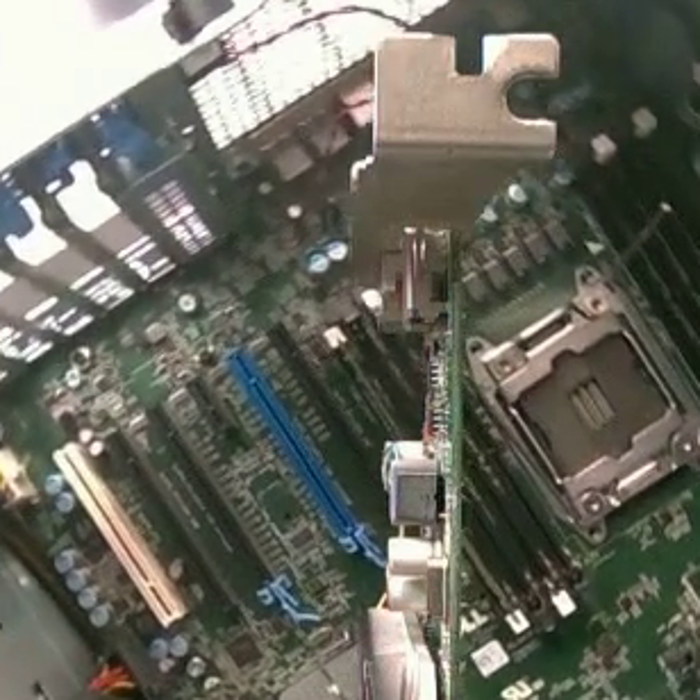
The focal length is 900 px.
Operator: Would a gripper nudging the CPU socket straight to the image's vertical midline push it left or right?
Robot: left
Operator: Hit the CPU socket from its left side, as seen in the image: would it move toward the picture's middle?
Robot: no
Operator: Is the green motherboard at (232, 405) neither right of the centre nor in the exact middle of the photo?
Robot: yes
